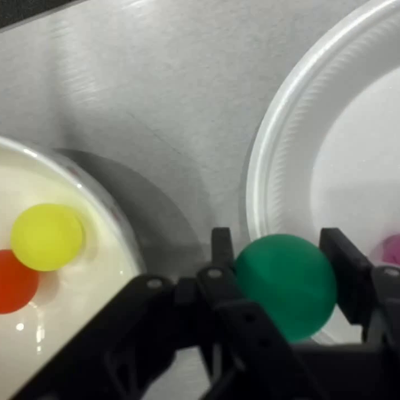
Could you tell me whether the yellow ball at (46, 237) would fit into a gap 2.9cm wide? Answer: No
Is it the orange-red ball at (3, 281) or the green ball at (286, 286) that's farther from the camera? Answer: The orange-red ball
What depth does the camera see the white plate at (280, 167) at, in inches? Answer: 9.1in
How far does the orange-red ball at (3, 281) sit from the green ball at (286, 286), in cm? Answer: 18.5cm
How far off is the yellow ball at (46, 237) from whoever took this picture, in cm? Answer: 23.6cm
